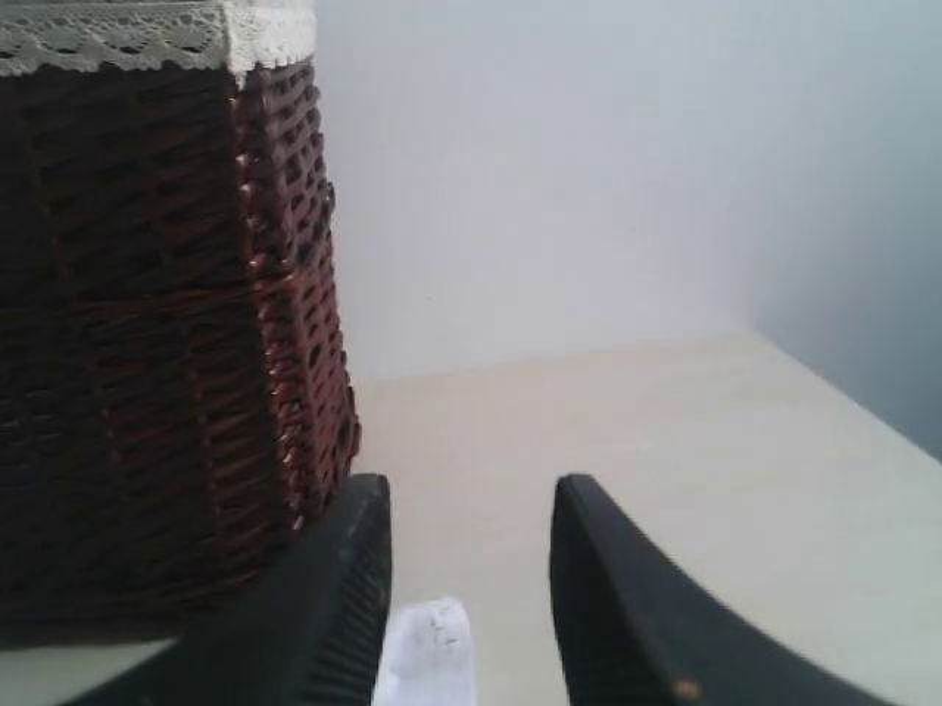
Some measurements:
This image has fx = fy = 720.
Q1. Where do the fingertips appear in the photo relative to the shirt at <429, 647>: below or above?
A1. above

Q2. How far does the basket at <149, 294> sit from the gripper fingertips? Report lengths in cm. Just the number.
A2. 26.8

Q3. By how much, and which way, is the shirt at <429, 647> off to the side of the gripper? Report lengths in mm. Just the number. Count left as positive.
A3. 20

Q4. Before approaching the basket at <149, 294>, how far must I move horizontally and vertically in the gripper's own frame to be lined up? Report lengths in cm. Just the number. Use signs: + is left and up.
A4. (14.7, -3.2)

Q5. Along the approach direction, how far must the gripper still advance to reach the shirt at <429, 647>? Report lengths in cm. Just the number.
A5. 19.8

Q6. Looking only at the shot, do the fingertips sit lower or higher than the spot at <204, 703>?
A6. higher

